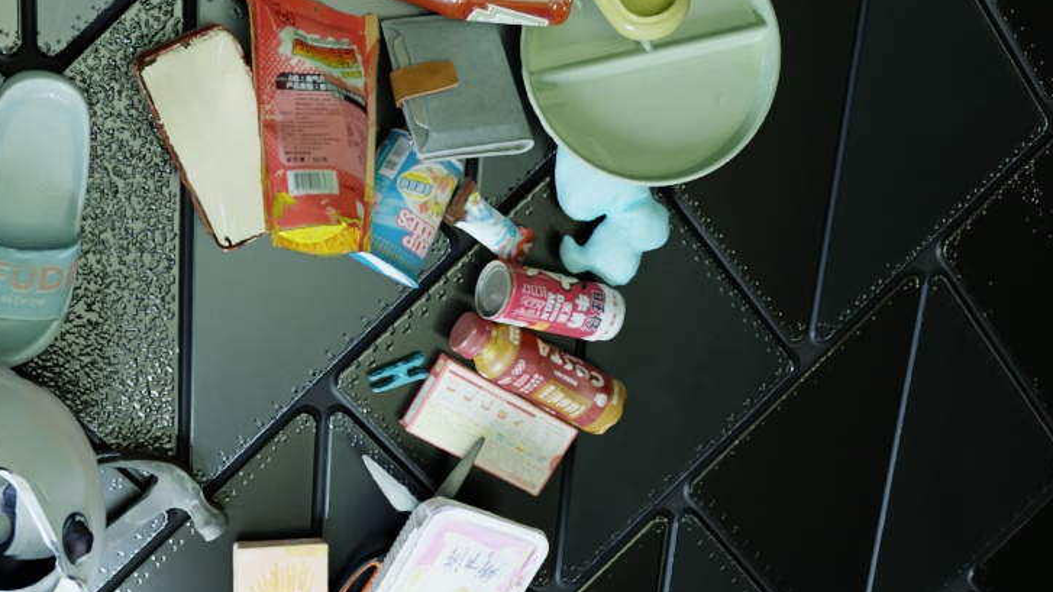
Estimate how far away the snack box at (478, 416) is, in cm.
124.7
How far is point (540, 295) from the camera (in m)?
1.175
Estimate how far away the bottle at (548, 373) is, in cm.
122.6
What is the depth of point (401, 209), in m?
1.073
